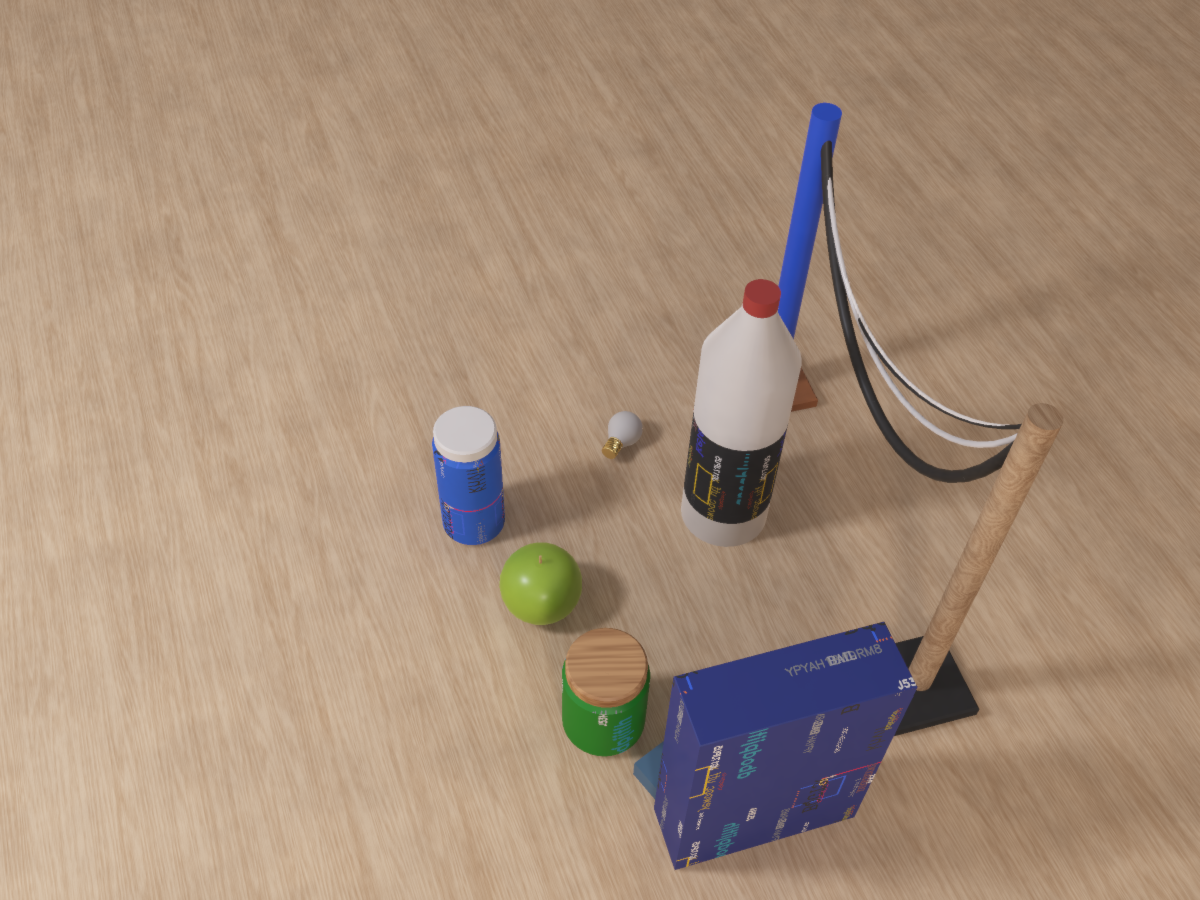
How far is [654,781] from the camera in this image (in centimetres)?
104.2

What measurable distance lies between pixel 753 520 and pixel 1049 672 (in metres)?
0.309

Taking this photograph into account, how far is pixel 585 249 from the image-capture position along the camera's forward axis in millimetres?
1489

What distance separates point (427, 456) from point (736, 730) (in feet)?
1.826

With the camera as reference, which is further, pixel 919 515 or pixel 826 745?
pixel 919 515

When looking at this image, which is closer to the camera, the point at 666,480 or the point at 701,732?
the point at 701,732

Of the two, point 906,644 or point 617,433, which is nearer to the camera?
point 906,644

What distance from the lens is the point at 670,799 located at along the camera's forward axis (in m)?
0.970

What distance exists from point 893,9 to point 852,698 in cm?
131.6

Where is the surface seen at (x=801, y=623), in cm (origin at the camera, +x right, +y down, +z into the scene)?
(19.3, 16.6, 116.9)

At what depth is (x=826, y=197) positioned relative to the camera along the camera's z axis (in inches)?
43.15

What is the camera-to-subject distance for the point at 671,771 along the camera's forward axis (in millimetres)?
942

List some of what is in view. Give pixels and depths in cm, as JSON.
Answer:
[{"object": "bulb", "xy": [622, 433], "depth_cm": 127.2}, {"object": "jar", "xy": [605, 691], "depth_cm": 100.1}]

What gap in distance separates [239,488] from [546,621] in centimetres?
36.4

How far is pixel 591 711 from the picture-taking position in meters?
1.011

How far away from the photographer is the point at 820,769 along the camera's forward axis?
934mm

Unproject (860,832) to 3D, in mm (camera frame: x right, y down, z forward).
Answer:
(223, 327, 1042)

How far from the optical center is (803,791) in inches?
37.83
